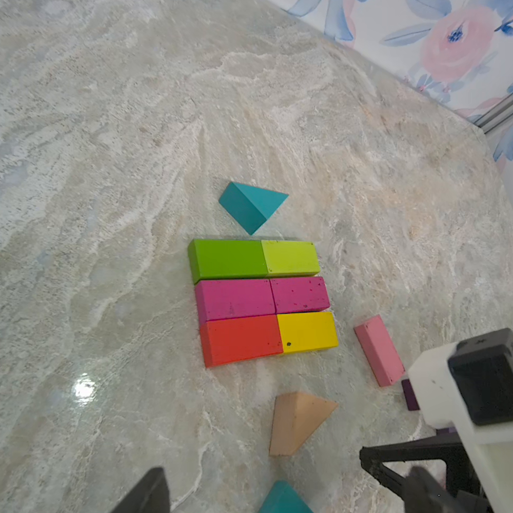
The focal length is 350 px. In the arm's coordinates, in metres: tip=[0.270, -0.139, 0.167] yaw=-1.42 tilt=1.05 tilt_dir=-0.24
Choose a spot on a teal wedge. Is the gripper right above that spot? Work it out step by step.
Teal wedge: at (250, 205)
Where the gripper would land: (146, 473)
Gap right in the picture ≈ 0.045 m
Gap up in the picture ≈ 0.185 m
Picture right, in the arm's axes = (cos(yaw), sin(yaw)) = (cos(-1.42), sin(-1.42)) = (0.150, -0.989)
Picture up, in the arm's axes = (-sin(yaw), cos(yaw)) = (0.989, 0.150)
Move = gap right × picture right + gap up × picture up = 0.045 × (0.150, -0.989) + 0.185 × (0.989, 0.150) = (0.190, -0.017) m
New position = tip + move = (0.270, -0.139) + (0.190, -0.017) = (0.460, -0.156) m
Distance to move = √(0.190² + (-0.017)²) = 0.191 m
Lined up (within 0.02 m)? 0.191 ≥ 0.02, so no
